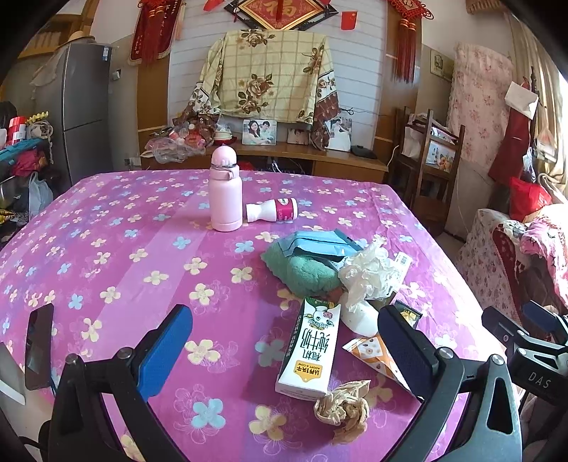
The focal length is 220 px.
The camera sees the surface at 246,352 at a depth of 23 cm.
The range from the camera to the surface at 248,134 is 144 cm.
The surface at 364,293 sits 23 cm from the camera.
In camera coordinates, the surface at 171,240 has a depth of 40 cm.
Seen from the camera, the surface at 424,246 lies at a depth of 45 cm.
